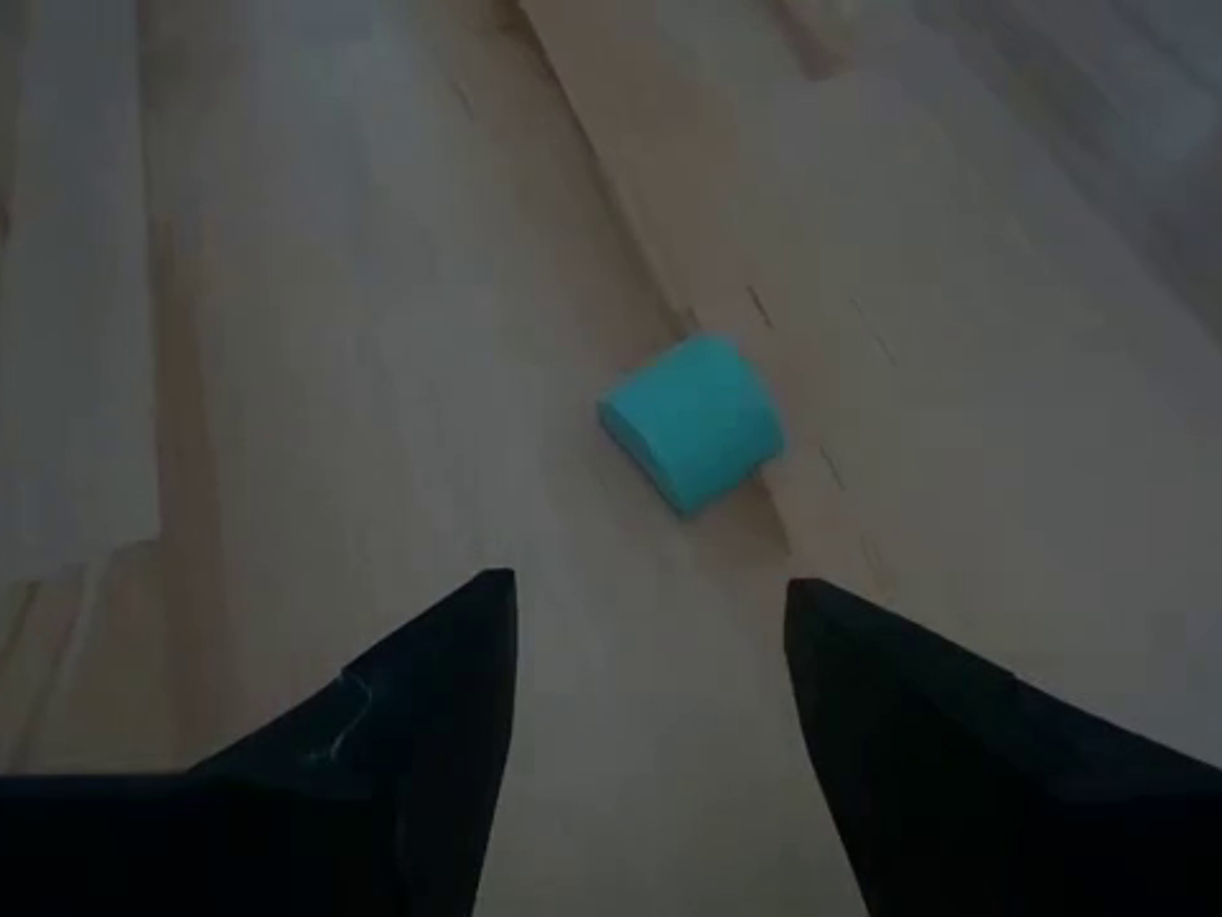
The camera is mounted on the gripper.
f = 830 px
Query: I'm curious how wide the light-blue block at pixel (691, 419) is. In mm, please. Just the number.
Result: 33
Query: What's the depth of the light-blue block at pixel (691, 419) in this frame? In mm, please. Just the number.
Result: 181
